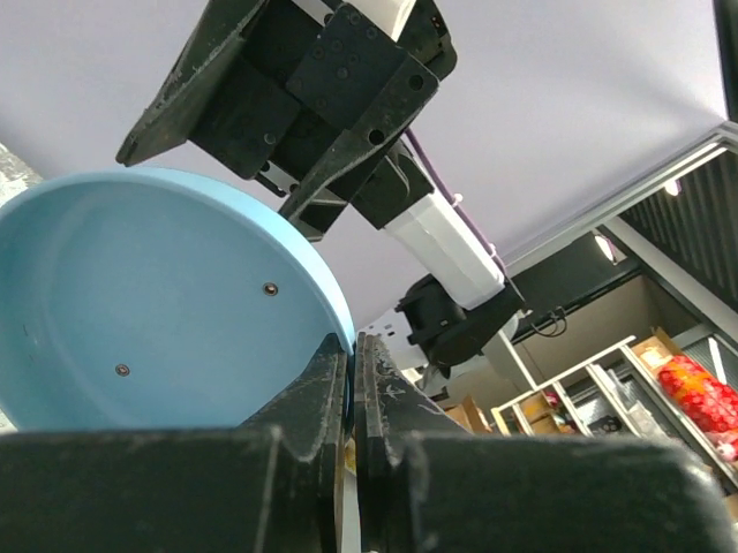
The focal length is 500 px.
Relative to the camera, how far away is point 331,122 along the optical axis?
9.87 inches

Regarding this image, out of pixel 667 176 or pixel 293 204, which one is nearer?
pixel 293 204

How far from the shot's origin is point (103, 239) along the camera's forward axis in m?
0.14

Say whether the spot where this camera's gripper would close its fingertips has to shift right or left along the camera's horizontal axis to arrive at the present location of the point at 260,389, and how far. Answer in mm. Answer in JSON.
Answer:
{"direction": "left", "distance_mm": 32}

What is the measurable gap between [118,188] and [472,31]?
2.192 feet

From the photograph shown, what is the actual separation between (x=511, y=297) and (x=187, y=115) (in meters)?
0.42

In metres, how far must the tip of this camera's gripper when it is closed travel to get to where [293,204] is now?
0.08

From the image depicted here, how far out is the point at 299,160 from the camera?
276 mm

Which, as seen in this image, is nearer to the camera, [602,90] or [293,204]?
[293,204]

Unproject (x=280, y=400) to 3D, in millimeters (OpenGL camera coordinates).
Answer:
(-16, -23, -90)

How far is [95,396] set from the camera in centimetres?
16.3

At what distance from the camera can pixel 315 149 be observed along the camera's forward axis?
27.1 cm

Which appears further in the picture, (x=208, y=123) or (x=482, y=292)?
(x=482, y=292)

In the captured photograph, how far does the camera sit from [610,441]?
0.03 meters

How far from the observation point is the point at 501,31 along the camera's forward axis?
69.0 cm

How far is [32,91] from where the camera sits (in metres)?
0.67

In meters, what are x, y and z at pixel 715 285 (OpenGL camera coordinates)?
(2.931, -0.073, -4.177)

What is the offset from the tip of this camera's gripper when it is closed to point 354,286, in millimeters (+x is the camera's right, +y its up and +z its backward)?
(-23, 2, -781)

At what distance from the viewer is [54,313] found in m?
0.15

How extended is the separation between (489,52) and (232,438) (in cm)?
76.8

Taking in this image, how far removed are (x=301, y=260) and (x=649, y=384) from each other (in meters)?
4.39

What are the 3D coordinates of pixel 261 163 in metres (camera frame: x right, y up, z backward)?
(-0.056, 0.059, -0.259)

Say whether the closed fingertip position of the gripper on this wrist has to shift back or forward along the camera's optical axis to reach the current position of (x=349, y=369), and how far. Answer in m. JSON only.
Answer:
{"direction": "back", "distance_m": 0.030}

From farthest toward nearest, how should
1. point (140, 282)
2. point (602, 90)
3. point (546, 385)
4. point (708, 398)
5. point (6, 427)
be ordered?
point (546, 385) > point (708, 398) > point (602, 90) > point (6, 427) > point (140, 282)

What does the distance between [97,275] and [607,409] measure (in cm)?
439.1

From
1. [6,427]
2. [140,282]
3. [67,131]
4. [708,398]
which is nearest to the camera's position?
[140,282]

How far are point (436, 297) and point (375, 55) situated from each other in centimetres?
36.1
